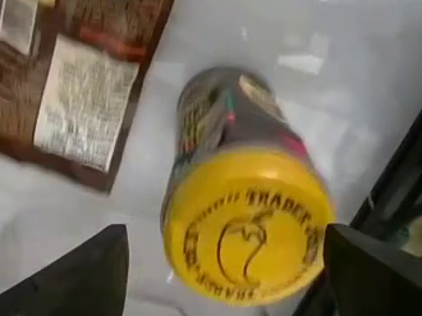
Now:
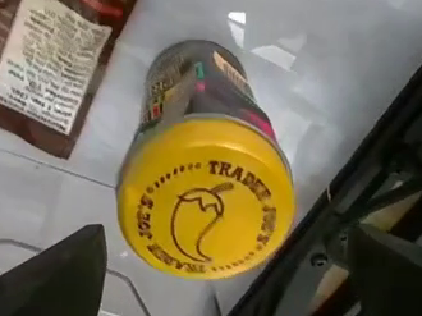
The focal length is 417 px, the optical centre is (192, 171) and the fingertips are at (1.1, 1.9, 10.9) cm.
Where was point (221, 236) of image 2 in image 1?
[266, 262]
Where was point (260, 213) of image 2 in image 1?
[302, 236]
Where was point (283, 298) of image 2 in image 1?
[335, 315]
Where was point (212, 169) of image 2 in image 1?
[251, 199]
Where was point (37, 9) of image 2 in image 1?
[68, 60]
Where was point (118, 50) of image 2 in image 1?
[147, 87]
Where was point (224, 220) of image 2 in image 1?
[267, 247]
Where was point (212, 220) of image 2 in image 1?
[256, 248]
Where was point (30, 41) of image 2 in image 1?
[64, 89]
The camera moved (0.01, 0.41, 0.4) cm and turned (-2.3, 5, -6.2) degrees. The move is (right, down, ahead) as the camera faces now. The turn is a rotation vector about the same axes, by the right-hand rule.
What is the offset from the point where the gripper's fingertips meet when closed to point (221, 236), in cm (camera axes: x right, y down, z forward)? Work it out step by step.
Same point in image 1: (266, 262)
Lens distortion: small
With the camera's turn undone = (266, 262) rotated by (2.3, -5, 6.2) degrees = (219, 249)
Disparity in y = 249 − 236 = 13 px
Pixels from centre = 249 − 171 = 78 px
Depth = (focal length × move down − pixels from centre × move ahead) / disparity = (417 × 0.41 − 78 × 0.4) / 13 = (170.97 − 31.2) / 13 = 139.77 / 13 = 10.8 cm
Right of the camera = (x − centre x) × depth / focal length = (221 − 192) × 10.8 / 417 = 0.8 cm
Down from the camera = (y − centre y) × depth / focal length = (236 − 171) × 10.8 / 417 = 1.7 cm
From the fingertips = (right, down, depth) − fingertips = (0.8, 1.7, 10.8) − (1.1, 1.9, 10.9) = (-0.3, -0.2, -0.1) cm
Is that point where the fingertips would close? yes
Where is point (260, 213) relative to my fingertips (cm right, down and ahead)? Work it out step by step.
Same point in image 1: (302, 236)
Lens distortion: small
With the camera's turn undone = (302, 236) rotated by (2.3, -5, 6.2) degrees = (257, 227)
Disparity in y = 227 − 213 = 14 px
Pixels from centre = 227 − 171 = 56 px
Depth = (focal length × move down − pixels from centre × move ahead) / disparity = (417 × 0.41 − 56 × 0.4) / 14 = (170.97 − 22.4) / 14 = 148.57 / 14 = 10.6 cm
Right of the camera = (x − centre x) × depth / focal length = (260 − 192) × 10.6 / 417 = 1.7 cm
Down from the camera = (y − centre y) × depth / focal length = (213 − 171) × 10.6 / 417 = 1.1 cm
From the fingertips = (right, down, depth) − fingertips = (1.7, 1.1, 10.6) − (1.1, 1.9, 10.9) = (0.6, -0.8, -0.3) cm
Is that point where the fingertips would close? yes
